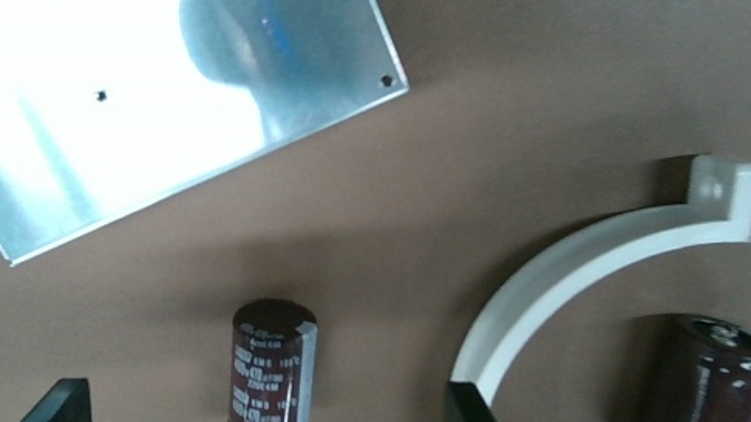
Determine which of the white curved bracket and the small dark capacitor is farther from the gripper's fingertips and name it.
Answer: white curved bracket
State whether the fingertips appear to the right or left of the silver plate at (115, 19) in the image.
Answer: right
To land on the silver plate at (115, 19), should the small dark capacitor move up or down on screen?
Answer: up
